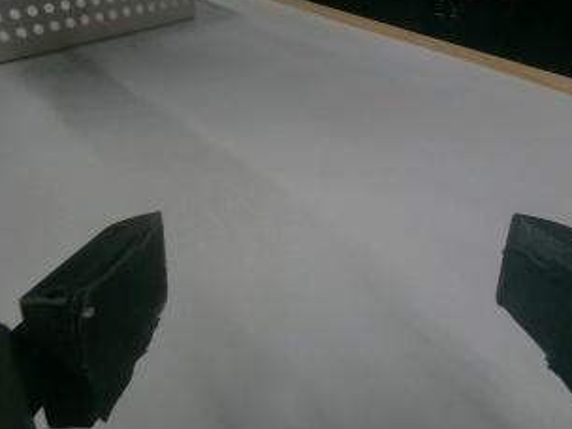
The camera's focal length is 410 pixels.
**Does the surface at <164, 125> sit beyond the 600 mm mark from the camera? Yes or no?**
no

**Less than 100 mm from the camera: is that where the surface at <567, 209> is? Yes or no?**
no

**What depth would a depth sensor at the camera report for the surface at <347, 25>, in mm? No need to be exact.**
about 470 mm

